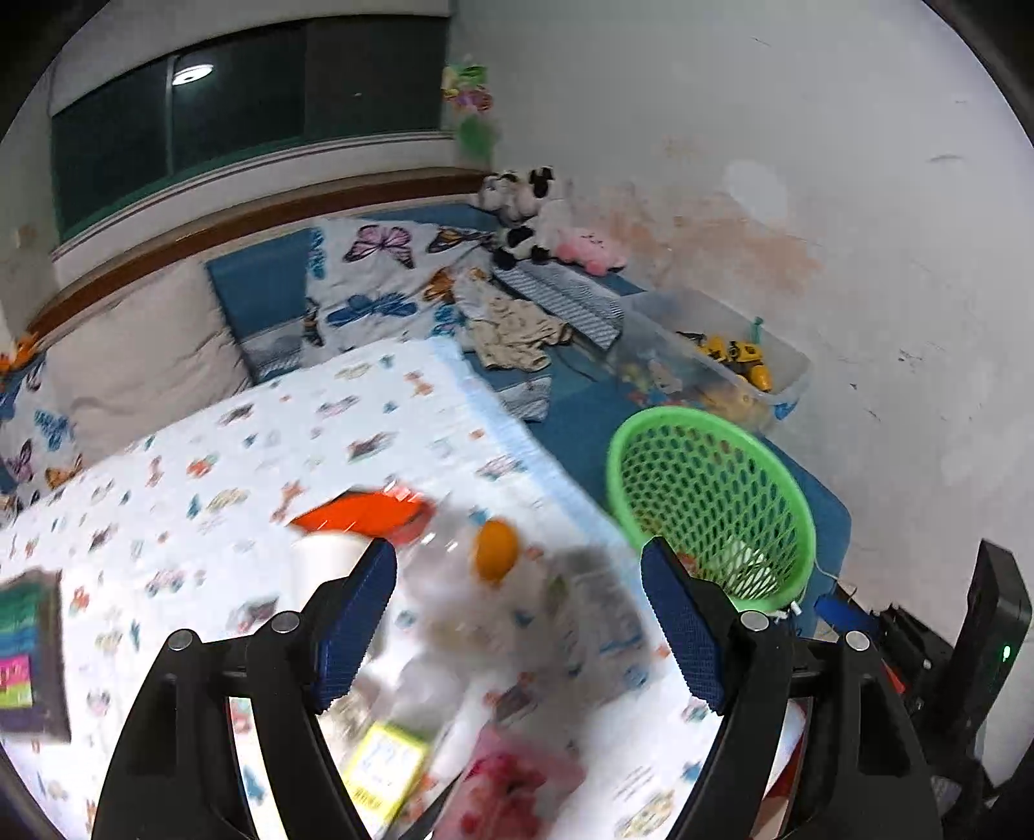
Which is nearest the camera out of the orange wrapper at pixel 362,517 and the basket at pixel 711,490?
The orange wrapper is nearer the lens.

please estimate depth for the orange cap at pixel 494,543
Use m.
0.268 m.

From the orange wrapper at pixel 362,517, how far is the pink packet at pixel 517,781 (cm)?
roughly 20.7 cm

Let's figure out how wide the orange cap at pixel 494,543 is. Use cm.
Maybe 3.3 cm.

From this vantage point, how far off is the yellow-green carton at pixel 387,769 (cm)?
Its depth is about 15.5 cm.

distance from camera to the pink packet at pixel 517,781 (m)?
0.178 m or so.

